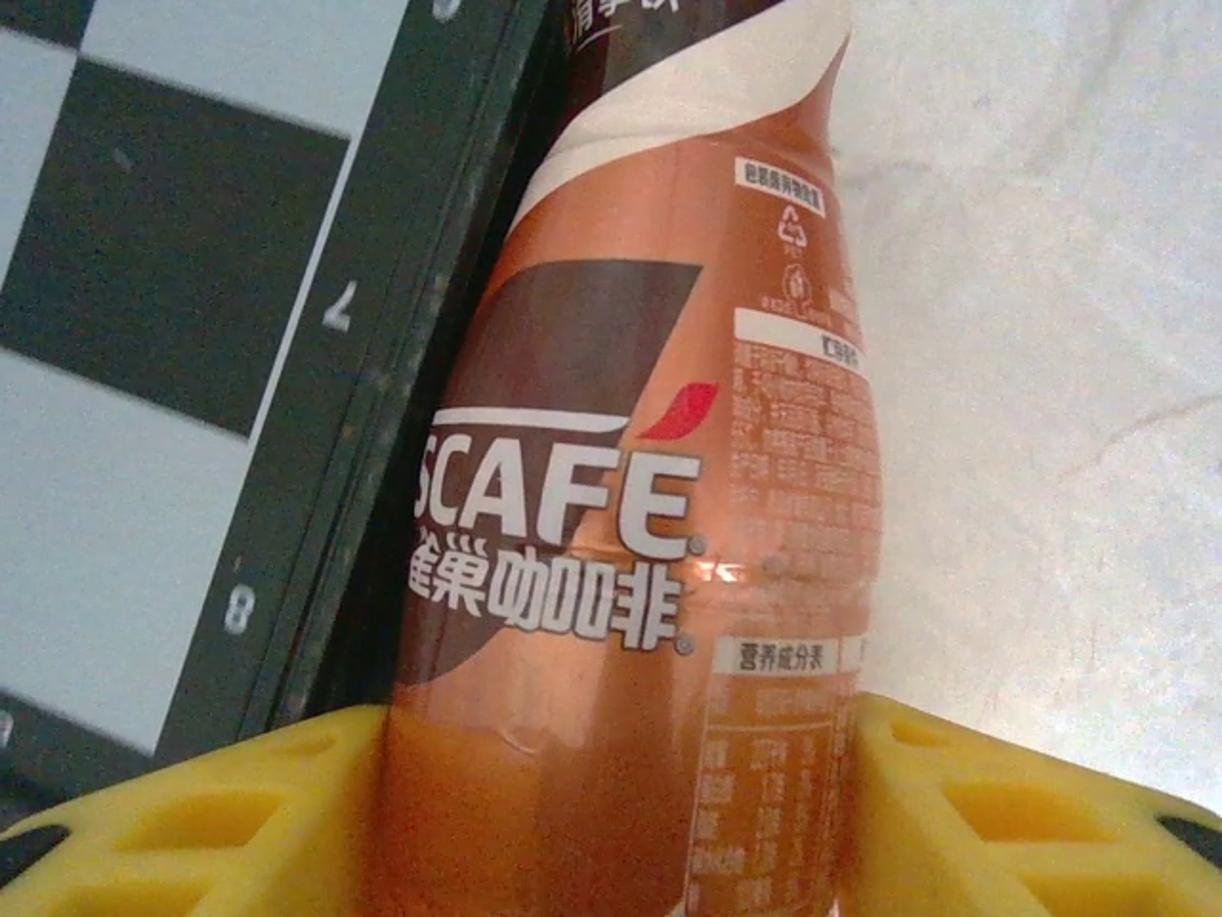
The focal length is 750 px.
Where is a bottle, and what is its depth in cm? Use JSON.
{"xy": [631, 480], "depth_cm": 6.9}
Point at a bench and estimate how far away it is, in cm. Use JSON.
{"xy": [1032, 383], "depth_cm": 11.8}
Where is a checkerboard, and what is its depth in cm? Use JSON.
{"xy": [155, 363], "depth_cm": 9.3}
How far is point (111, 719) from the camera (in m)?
0.093
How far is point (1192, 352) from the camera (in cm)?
11.5
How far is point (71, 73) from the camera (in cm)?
9.6
